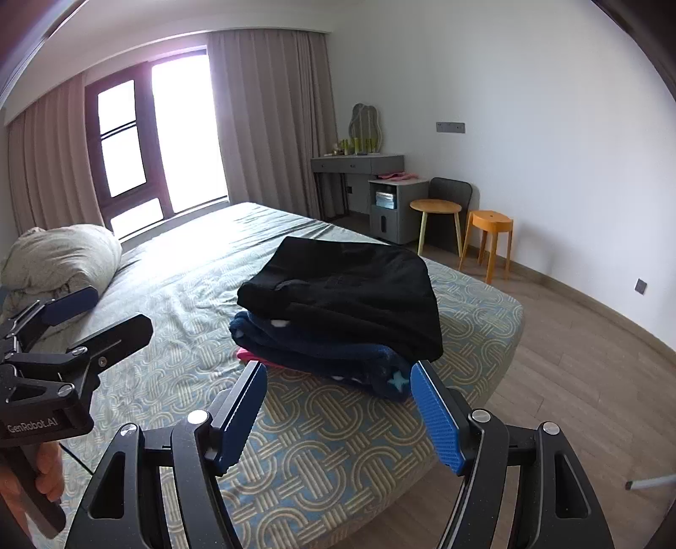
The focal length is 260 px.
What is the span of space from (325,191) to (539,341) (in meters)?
2.68

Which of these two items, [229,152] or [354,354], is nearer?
[354,354]

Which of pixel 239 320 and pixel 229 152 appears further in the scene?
pixel 229 152

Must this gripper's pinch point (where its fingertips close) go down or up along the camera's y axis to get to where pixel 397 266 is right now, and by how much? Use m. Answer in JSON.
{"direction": "up", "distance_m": 0.084}

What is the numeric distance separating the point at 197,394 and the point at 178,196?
246.9 cm

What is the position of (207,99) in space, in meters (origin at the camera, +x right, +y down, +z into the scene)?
(-1.328, -1.944, 1.765)

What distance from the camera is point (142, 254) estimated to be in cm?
111.3

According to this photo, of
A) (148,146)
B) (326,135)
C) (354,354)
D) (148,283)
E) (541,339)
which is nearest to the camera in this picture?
(354,354)

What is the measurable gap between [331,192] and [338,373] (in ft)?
9.75

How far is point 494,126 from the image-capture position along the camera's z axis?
1.35m

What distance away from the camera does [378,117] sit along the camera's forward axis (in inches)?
84.80

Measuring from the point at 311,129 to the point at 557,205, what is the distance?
8.360ft

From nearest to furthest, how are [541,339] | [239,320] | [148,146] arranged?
[239,320], [541,339], [148,146]

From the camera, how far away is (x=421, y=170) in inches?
82.77

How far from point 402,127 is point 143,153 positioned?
248.5 cm

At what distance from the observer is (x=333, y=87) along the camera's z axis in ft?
7.71

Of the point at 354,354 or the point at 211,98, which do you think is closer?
the point at 354,354

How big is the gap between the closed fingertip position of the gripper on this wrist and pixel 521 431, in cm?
9.0

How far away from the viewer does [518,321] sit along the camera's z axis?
1.316ft

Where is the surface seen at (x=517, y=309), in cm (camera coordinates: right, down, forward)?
(34.5, 2.5, 42.8)

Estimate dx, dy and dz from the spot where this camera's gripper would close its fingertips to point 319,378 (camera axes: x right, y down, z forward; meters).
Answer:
(-0.036, 0.089, 0.255)

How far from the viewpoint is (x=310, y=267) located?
17.08 inches

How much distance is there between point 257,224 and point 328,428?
3.454 feet

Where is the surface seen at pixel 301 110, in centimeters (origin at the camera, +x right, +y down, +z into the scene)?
(-45.1, -204.9, 231.1)

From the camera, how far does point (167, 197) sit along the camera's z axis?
199.4 cm

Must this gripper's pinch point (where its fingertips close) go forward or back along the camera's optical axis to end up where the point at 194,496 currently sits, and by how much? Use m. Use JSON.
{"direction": "back", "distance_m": 0.083}

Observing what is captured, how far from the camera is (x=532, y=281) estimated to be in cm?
157.6
